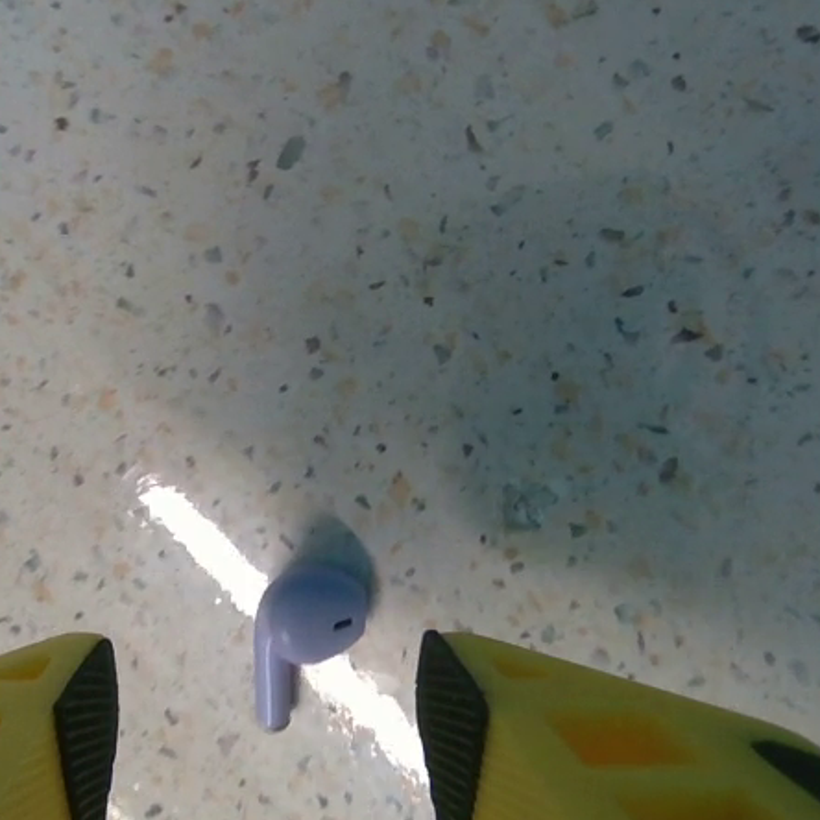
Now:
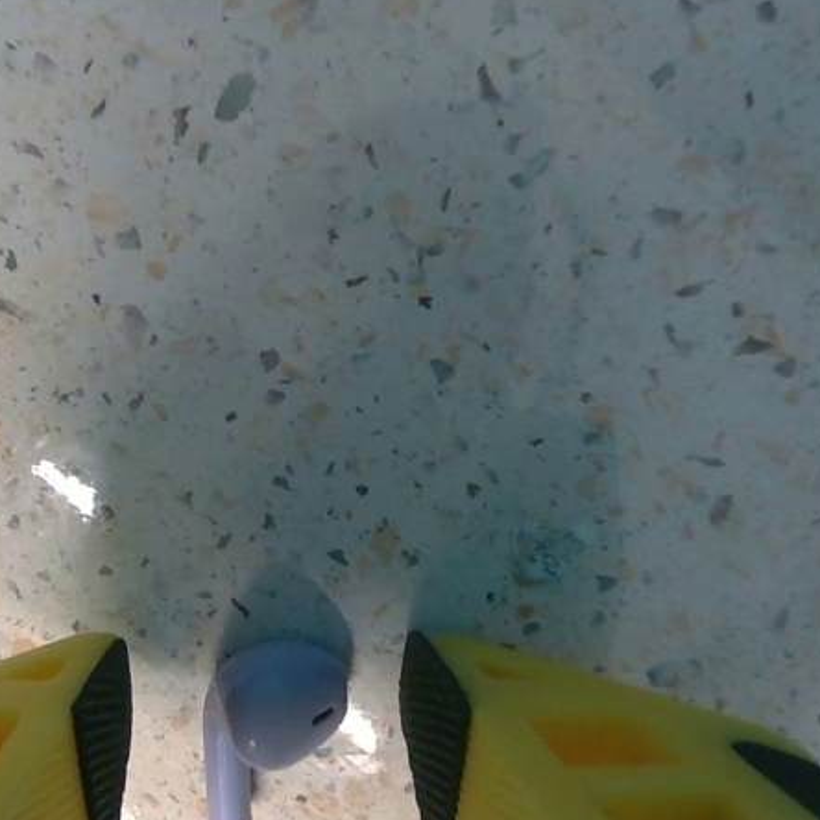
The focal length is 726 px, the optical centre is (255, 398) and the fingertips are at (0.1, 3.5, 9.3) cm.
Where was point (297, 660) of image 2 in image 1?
[329, 584]
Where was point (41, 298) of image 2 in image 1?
[149, 298]
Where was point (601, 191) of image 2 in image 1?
[560, 216]
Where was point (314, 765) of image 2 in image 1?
[341, 672]
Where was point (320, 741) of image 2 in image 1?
[344, 647]
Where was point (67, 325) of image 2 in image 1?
[166, 318]
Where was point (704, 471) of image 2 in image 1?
[653, 438]
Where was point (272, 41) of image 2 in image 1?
[317, 113]
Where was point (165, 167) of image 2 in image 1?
[240, 202]
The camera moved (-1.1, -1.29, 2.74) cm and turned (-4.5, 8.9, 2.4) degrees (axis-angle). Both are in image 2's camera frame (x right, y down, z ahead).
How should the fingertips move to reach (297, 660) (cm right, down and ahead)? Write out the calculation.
Same point in image 1: (329, 584)
Lens distortion: small
Without the rotation = (329, 584) rotated by (4.5, -8.9, -2.4) degrees = (222, 523)
Parallax in y = 523 - 660 = -137 px
Pixels from centre = 523 - 398 = 125 px
Depth = (focal length × move down - pixels from centre × move ahead) / parallax = (726 × (-1.29) - 125 × 2.74) / (-137) = (-936.54 - 342.5) / (-137) = -1279.04 / (-137) = 9.3 cm
Right of the camera = (x - centre x) × depth / focal length = (297 - 255) × 9.3 / 726 = 0.5 cm
Down from the camera = (y - centre y) × depth / focal length = (660 - 398) × 9.3 / 726 = 3.4 cm
From the fingertips = (right, down, depth) - fingertips = (0.5, 3.4, 9.3) - (0.1, 3.5, 9.3) = (0.4, -0.1, 0.0) cm
Between the fingers? yes
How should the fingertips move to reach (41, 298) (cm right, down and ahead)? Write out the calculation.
Same point in image 1: (149, 298)
Lens distortion: small
Without the rotation = (149, 298) rotated by (4.5, -8.9, -2.4) degrees = (22, 241)
Parallax in y = 241 - 298 = -57 px
Pixels from centre = 241 - 398 = -157 px
Depth = (focal length × move down - pixels from centre × move ahead) / parallax = (726 × (-1.29) - (-157) × 2.74) / (-57) = (-936.54 - (-430.18)) / (-57) = -506.36 / (-57) = 8.9 cm
Right of the camera = (x - centre x) × depth / focal length = (41 - 255) × 8.9 / 726 = -2.6 cm
Down from the camera = (y - centre y) × depth / focal length = (298 - 398) × 8.9 / 726 = -1.2 cm
From the fingertips = (right, down, depth) - fingertips = (-2.6, -1.2, 8.9) - (0.1, 3.5, 9.3) = (-2.7, -4.7, -0.4) cm
Between the fingers? no
